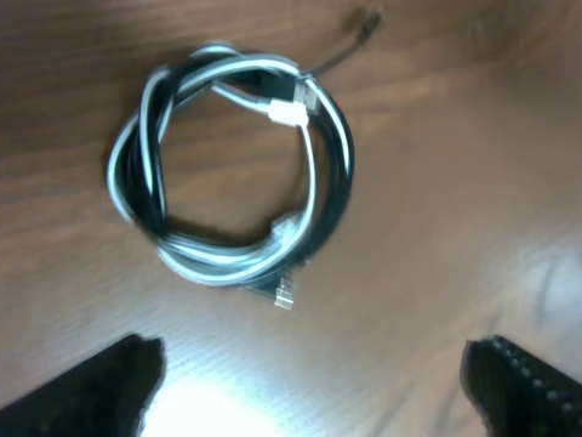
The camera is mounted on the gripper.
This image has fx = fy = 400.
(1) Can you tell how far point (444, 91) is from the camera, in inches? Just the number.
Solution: 12.0
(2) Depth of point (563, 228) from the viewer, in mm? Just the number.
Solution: 362
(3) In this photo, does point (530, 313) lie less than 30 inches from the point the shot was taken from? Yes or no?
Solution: Yes.
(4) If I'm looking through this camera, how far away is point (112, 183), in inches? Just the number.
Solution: 7.7
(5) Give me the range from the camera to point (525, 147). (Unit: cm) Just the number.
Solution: 34.3
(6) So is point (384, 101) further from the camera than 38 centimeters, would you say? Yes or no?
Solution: No.
